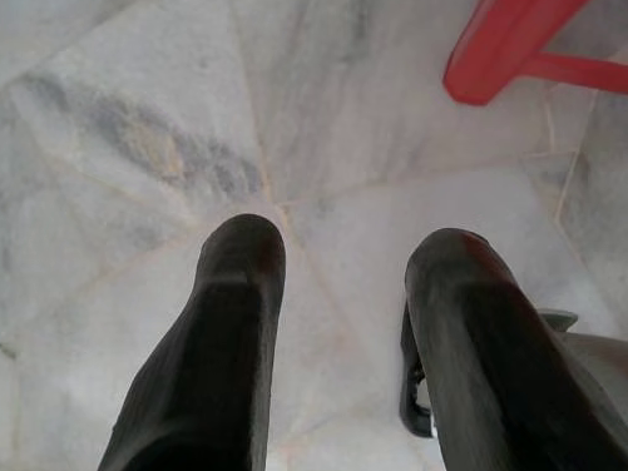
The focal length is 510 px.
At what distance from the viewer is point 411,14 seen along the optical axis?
65.9 cm

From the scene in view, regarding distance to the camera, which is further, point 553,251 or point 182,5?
point 182,5

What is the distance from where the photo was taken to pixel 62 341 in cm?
70.1

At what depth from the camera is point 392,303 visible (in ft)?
2.128

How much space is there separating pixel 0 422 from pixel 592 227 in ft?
2.748

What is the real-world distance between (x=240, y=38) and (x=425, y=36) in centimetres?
24.7

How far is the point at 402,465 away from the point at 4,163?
68.8cm

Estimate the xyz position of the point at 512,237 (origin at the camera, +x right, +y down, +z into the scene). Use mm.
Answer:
(248, 2, 638)

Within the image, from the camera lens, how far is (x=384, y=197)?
654mm

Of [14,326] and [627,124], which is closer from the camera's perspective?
[627,124]

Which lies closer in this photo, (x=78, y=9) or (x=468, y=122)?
(x=468, y=122)

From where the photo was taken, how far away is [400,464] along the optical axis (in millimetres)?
642

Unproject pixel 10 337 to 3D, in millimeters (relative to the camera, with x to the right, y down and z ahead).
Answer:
(-430, 145, 711)

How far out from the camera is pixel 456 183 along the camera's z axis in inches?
25.40

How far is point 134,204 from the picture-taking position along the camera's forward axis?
2.274ft

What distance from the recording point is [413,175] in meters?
0.651

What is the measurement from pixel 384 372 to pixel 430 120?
0.328 meters

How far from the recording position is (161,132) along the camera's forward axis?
69.2cm

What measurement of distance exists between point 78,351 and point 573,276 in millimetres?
661

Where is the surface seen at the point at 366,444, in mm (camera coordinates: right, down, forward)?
(66, 266, 647)

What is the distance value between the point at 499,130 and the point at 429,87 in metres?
0.105
